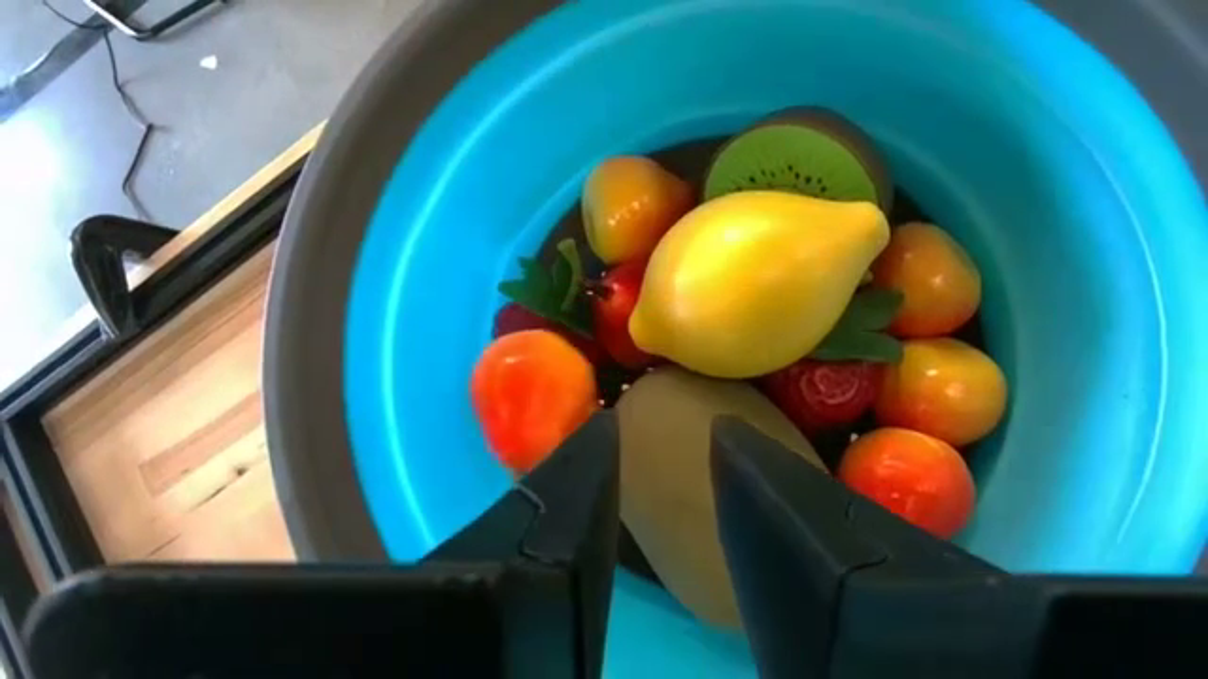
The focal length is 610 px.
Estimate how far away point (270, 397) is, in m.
0.14
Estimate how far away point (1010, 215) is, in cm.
14.7
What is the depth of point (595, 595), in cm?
7.4
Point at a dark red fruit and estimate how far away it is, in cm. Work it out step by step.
Position in the image: (823, 393)
Opposite edges: (766, 393), (875, 400)
Size in the image = √((875 − 766)² + (400 − 393)²) = 109 px
Actual size ≈ 2.8 cm
Distance from the camera = focal length × actual size ÷ size in the image = 610 × 2.8 ÷ 109 = 15.7 cm
